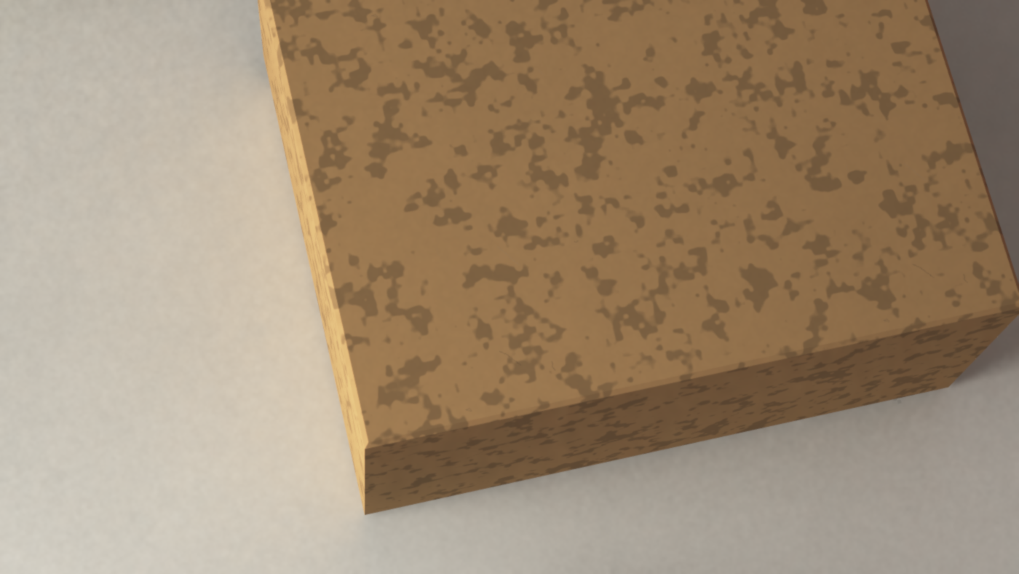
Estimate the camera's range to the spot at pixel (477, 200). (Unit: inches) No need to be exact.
15 inches

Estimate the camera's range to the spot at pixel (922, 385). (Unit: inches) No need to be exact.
16 inches

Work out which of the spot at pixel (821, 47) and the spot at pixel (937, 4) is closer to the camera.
the spot at pixel (821, 47)

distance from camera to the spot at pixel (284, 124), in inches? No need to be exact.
16 inches

